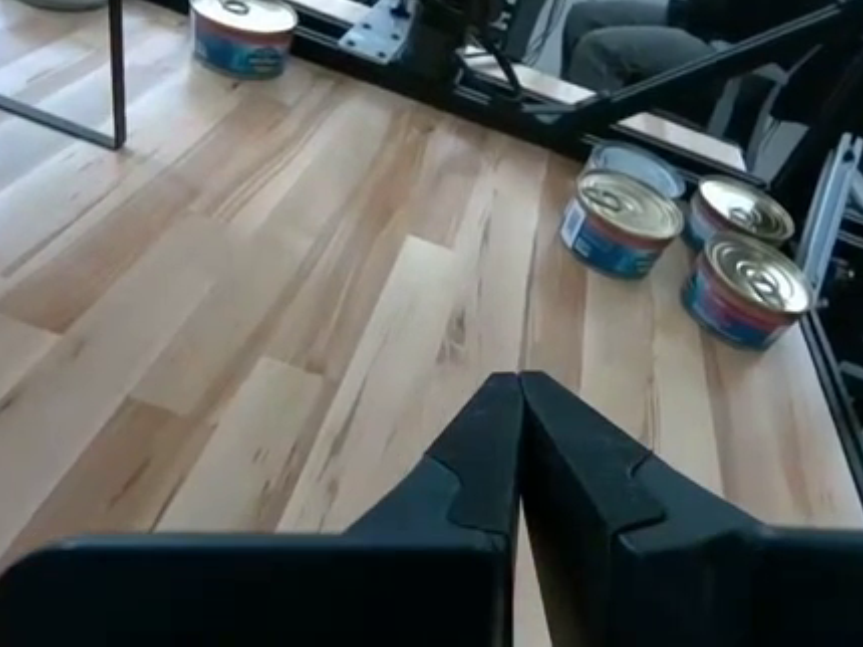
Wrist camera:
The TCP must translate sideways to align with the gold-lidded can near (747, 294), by 185 mm right.
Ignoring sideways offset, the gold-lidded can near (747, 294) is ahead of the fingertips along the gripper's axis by 325 mm.
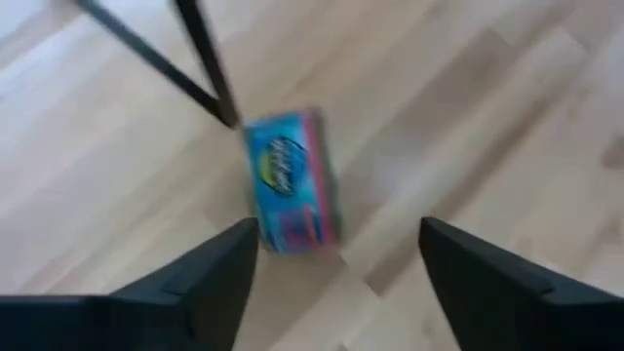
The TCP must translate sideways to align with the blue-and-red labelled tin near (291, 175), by 22 mm left.
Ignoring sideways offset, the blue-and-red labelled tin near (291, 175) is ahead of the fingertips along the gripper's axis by 55 mm.
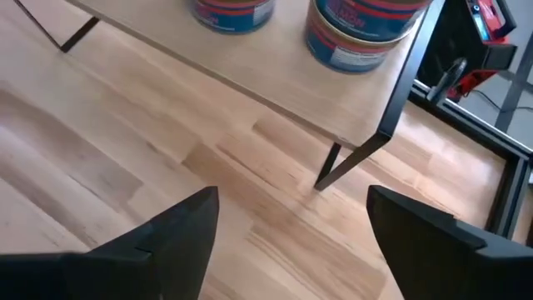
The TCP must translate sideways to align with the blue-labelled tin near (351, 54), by 52 mm right.
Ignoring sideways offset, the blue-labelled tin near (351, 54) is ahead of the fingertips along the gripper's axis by 131 mm.
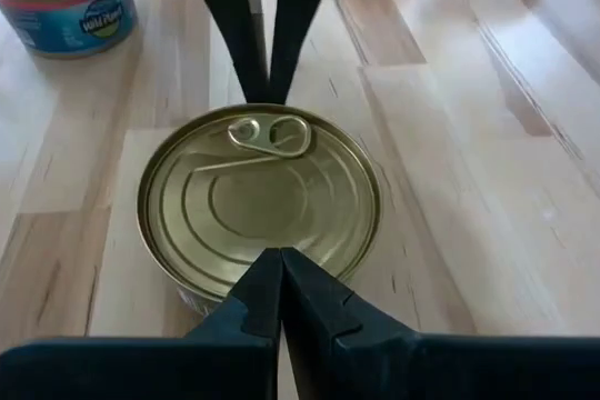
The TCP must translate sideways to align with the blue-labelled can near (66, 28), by 120 mm left.
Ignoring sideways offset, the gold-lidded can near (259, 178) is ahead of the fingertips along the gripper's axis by 32 mm.
